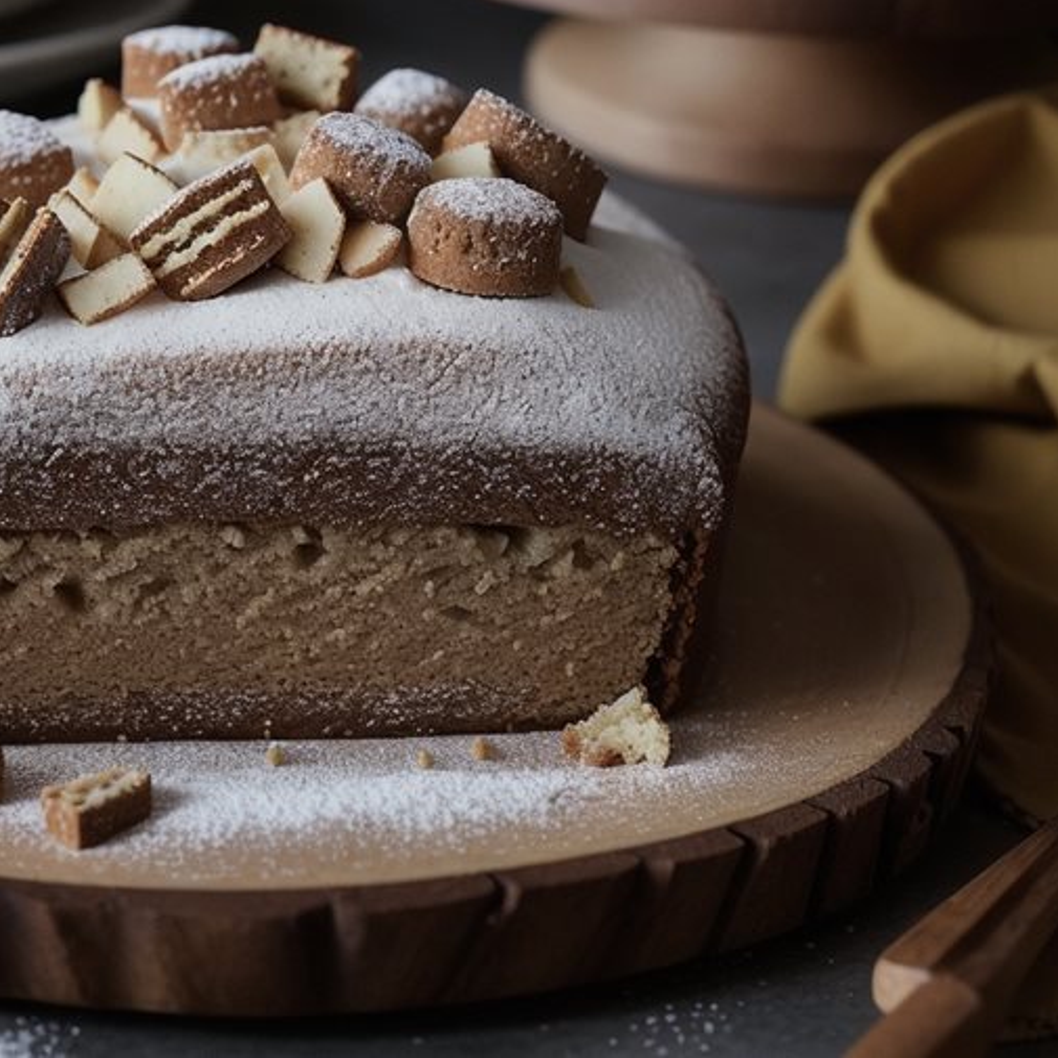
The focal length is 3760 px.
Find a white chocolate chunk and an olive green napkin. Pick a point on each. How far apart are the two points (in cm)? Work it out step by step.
White chocolate chunk: at (313, 233), depth ≈ 61.3 cm
Olive green napkin: at (989, 413), depth ≈ 74.2 cm
Offset across the image ≈ 13.6 cm
Depth offset = 74.2 - 61.3 = 12.9 cm
Distance = √(offset across the image² + depth offset²) = √(13.6² + 12.9²) = 18.7 cm
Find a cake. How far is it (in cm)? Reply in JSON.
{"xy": [233, 443], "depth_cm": 59.7}
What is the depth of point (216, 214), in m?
0.606
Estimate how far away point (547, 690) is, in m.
0.622
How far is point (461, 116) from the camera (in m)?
0.648
